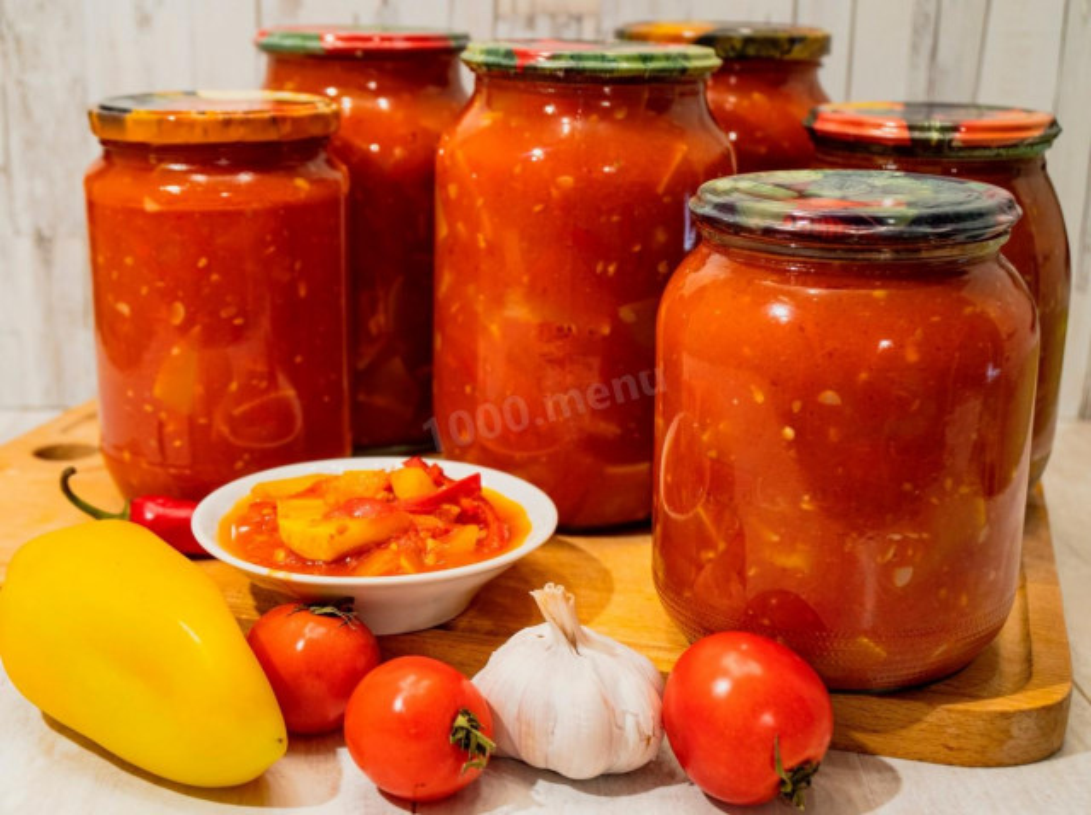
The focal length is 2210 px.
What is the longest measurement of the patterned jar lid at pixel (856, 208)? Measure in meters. I'd put the patterned jar lid at pixel (856, 208) at 0.082 m.
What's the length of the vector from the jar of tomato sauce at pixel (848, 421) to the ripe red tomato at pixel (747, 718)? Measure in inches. About 3.0 in, straight-line.
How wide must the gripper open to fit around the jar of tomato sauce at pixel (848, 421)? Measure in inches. It's about 3.7 in across.
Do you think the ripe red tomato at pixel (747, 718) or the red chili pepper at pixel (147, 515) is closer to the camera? The ripe red tomato.
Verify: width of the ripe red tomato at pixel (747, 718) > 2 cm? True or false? True
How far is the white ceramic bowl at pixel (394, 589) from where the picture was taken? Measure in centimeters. Around 59.2 cm.
